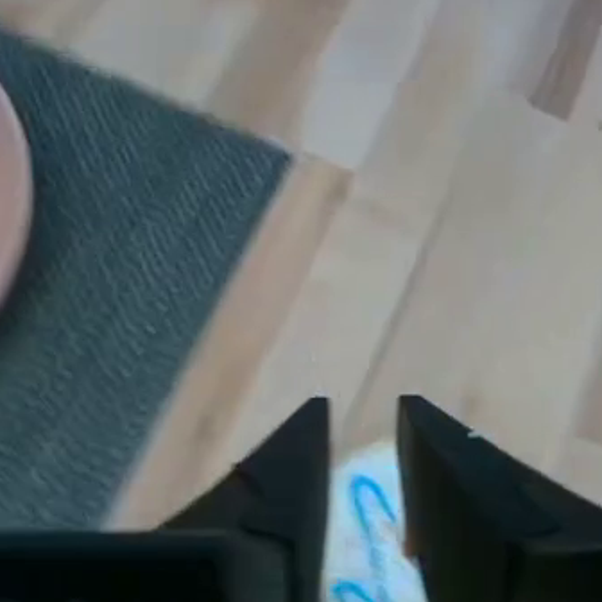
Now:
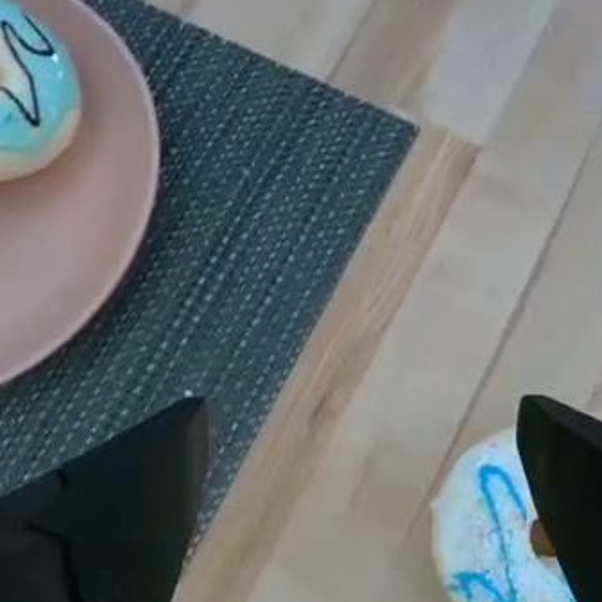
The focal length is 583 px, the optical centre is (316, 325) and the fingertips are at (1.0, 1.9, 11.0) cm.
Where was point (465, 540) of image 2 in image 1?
[339, 551]
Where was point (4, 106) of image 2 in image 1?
out of view
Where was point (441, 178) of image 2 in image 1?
[317, 203]
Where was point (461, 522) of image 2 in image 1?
[336, 534]
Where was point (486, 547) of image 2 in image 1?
[358, 556]
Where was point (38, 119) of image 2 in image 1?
out of view
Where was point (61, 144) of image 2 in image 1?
out of view
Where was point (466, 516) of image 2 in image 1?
[340, 528]
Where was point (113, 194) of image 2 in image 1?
out of view
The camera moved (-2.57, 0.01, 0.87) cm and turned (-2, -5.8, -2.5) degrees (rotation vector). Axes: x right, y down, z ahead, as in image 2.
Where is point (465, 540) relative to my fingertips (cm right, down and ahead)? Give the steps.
Same point in image 1: (339, 551)
Lens distortion: small
Corrected for the turn = (339, 551) rotated by (2, 5.8, 2.5) degrees = (388, 532)
Parallax in x = 388 - 465 = -77 px
Pixels from centre = 388 - 316 = 72 px
Depth = (focal length * move right - pixels from centre * move ahead) / parallax = (583 * (-2.57) - 72 * 0.87) / (-77) = (-1498.31 - 62.64) / (-77) = -1560.95 / (-77) = 20.3 cm
Right of the camera = (x - centre x) * depth / focal length = (465 - 316) * 20.3 / 583 = 5.2 cm
Down from the camera = (y - centre y) * depth / focal length = (540 - 325) * 20.3 / 583 = 7.5 cm
From the fingertips = (right, down, depth) - fingertips = (5.2, 7.5, 20.3) - (1.0, 1.9, 11.0) = (4.2, 5.6, 9.3) cm
Between the fingers? no
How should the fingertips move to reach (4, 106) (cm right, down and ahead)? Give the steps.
Same point in image 1: out of view, so can't triangulate
Depth by eye ≈ 21.7 cm
Right of the camera ≈ -11.8 cm
Down from the camera ≈ -8.2 cm
From the fingertips = (right, down, depth) - fingertips = (-11.8, -8.2, 21.7) - (1.0, 1.9, 11.0) = (-12.8, -10.1, 10.7) cm
Between the fingers? no
